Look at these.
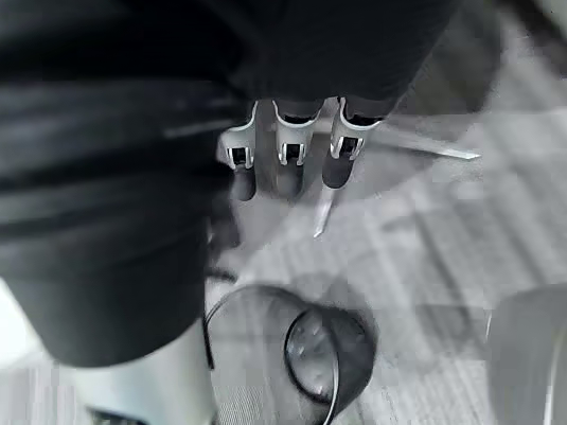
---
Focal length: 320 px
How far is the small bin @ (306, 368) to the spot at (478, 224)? about 39.9 cm
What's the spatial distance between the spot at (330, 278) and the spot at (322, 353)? about 13.8 cm
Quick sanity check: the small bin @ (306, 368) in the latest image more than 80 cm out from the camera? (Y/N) N
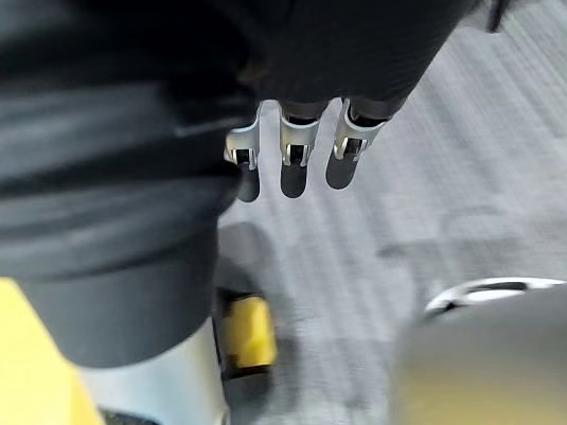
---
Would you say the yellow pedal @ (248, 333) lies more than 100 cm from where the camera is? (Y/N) N
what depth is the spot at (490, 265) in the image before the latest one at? about 52.2 cm
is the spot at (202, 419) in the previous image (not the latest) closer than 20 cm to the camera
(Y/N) Y
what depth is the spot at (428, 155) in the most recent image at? about 59.7 cm
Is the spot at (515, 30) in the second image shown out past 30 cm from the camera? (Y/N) Y
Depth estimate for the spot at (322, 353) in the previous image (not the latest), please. about 60.4 cm
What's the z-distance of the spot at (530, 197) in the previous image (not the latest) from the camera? about 52.1 cm
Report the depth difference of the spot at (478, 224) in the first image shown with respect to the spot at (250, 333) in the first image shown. about -15.3 cm
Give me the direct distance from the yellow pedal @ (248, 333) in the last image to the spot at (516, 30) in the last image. about 73.5 cm
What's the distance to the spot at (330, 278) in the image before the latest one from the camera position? about 64.4 cm
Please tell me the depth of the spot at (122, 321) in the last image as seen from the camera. about 5.2 cm
